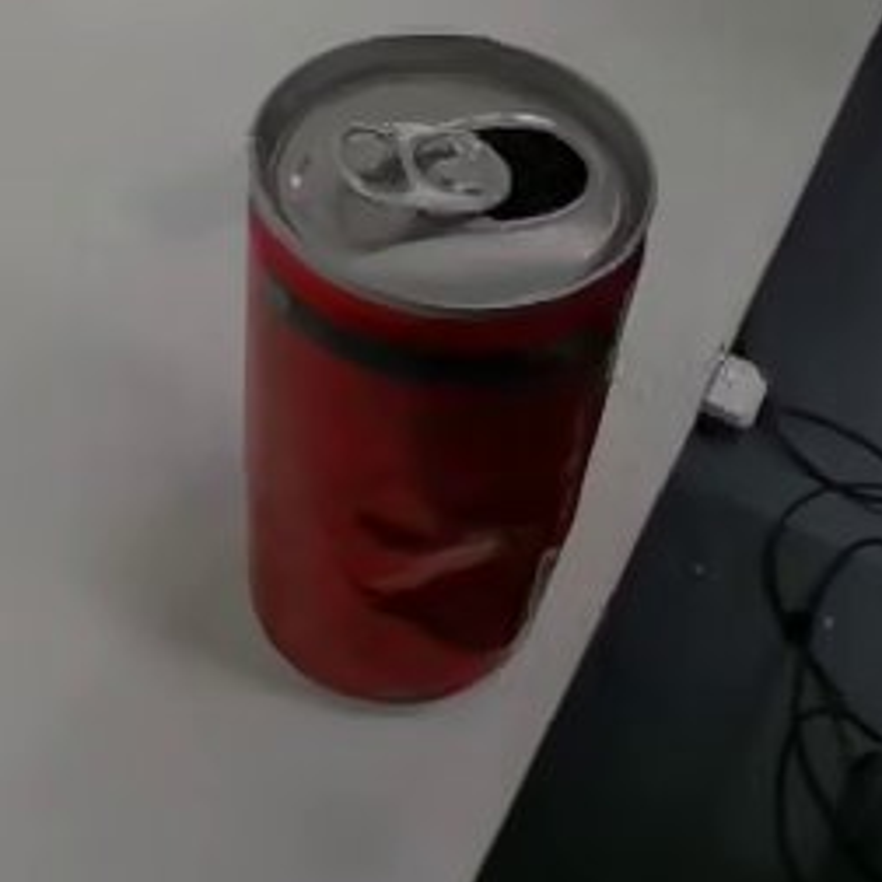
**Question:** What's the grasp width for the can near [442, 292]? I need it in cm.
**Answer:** 4.9 centimeters

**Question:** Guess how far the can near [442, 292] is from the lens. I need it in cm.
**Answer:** 16.3 centimeters

